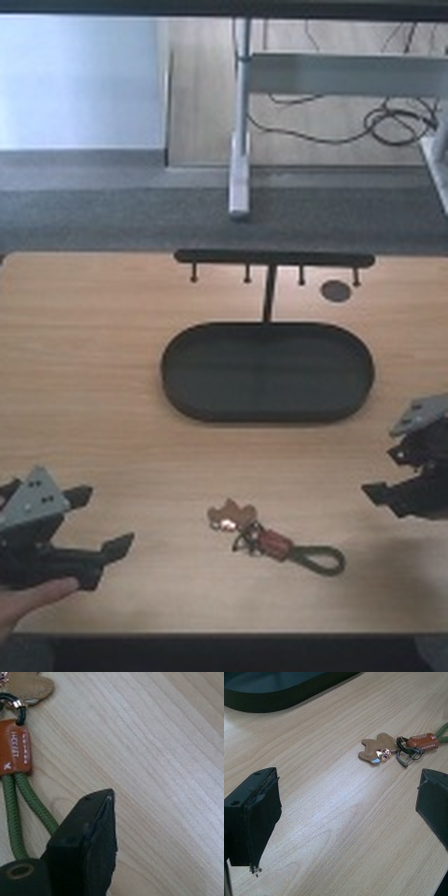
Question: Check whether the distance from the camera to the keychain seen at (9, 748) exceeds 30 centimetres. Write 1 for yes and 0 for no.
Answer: 0

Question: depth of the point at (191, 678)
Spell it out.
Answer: twenty-two centimetres

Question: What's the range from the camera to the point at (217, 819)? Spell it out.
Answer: eighteen centimetres

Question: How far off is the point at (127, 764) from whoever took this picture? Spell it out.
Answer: twenty centimetres

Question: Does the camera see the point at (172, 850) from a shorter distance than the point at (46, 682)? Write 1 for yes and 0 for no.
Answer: 1

